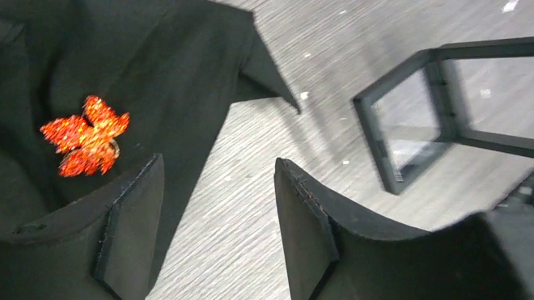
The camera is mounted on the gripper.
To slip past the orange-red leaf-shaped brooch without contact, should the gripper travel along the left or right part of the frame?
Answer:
right
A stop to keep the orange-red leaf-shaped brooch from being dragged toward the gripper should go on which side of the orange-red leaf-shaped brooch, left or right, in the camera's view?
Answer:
right
